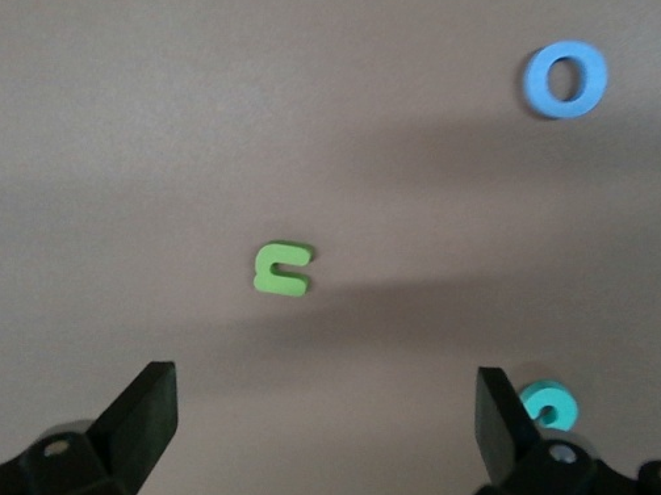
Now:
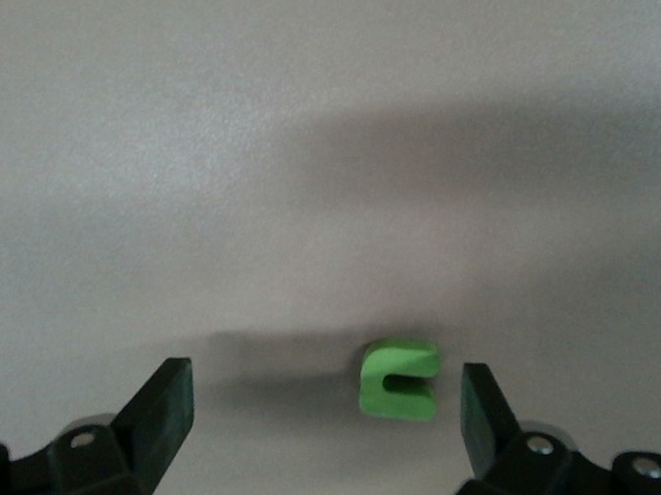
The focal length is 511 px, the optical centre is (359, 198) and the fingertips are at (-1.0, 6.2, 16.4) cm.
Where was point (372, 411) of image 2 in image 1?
[262, 288]
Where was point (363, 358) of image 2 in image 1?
[257, 252]
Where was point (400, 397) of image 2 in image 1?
[281, 278]
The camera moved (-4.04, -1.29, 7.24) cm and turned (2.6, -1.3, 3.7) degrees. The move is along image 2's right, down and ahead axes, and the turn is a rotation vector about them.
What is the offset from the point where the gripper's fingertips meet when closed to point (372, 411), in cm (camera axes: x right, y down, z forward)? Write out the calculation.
Match in image 1: (262, 288)
Lens distortion: small
Corrected for the turn = (262, 288) rotated by (-2.6, 1.3, -3.7) degrees = (280, 317)
Parallax in y = 317 − 411 = -94 px
Pixels from centre = 317 − 198 = 119 px
Depth = (focal length × move down − pixels from centre × move ahead) / parallax = (511 × (-1.29) − 119 × 7.24) / (-94) = (-659.19 − 861.56) / (-94) = -1520.75 / (-94) = 16.2 cm
Right of the camera = (x − centre x) × depth / focal length = (372 − 359) × 16.2 / 511 = 0.4 cm
Down from the camera = (y − centre y) × depth / focal length = (411 − 198) × 16.2 / 511 = 6.8 cm
Offset = (right, down, depth) − fingertips = (0.4, 6.8, 16.2) − (-1.0, 6.2, 16.4) = (1.4, 0.6, -0.2) cm
If I closed now, would that point be between the fingertips? yes
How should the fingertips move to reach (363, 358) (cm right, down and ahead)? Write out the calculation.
Match in image 1: (257, 252)
Lens distortion: small
Corrected for the turn = (257, 252) rotated by (-2.6, 1.3, -3.7) degrees = (273, 281)
Parallax in x = 273 − 363 = -90 px
Pixels from centre = 273 − 359 = -86 px
Depth = (focal length × move right − pixels from centre × move ahead) / parallax = (511 × (-4.04) − (-86) × 7.24) / (-90) = (-2064.44 − (-622.64)) / (-90) = -1441.8 / (-90) = 16.0 cm
Right of the camera = (x − centre x) × depth / focal length = (363 − 359) × 16.0 / 511 = 0.1 cm
Down from the camera = (y − centre y) × depth / focal length = (358 − 198) × 16.0 / 511 = 5.0 cm
Offset = (right, down, depth) − fingertips = (0.1, 5.0, 16.0) − (-1.0, 6.2, 16.4) = (1.1, -1.2, -0.4) cm
If I closed now, would that point be between the fingertips? maybe
